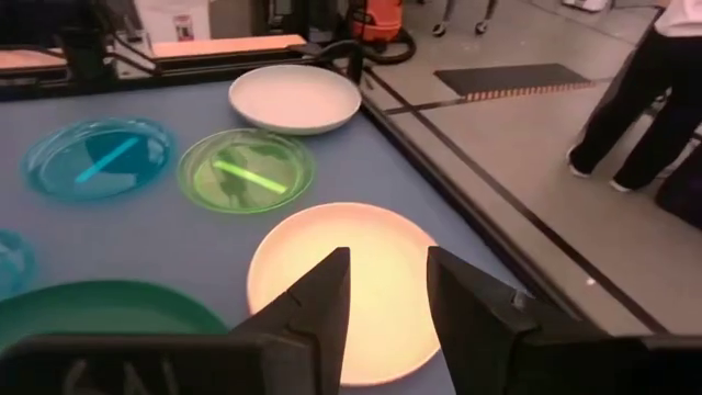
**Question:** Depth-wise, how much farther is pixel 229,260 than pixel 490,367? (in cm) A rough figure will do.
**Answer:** 27

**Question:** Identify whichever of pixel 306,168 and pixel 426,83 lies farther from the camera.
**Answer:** pixel 426,83

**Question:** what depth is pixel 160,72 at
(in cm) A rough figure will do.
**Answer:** 55

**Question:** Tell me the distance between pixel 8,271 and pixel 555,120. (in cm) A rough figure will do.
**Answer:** 281

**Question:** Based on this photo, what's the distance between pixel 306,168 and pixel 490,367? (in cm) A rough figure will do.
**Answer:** 40

